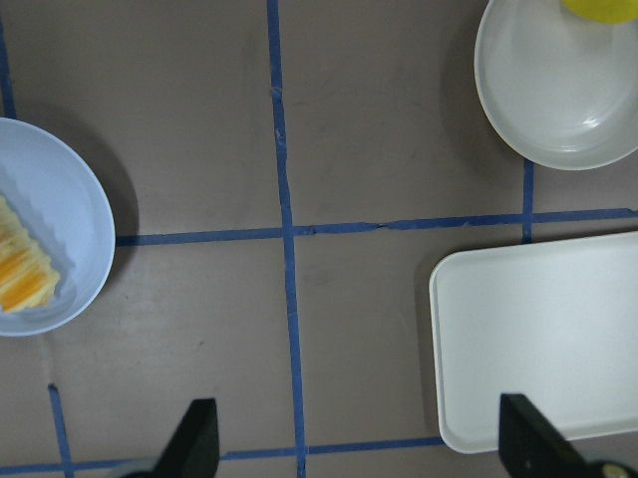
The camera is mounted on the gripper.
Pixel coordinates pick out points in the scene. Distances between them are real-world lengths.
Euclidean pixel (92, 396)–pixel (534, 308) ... 46.5 cm
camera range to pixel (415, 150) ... 44.1 cm
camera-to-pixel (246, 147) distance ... 43.3 cm
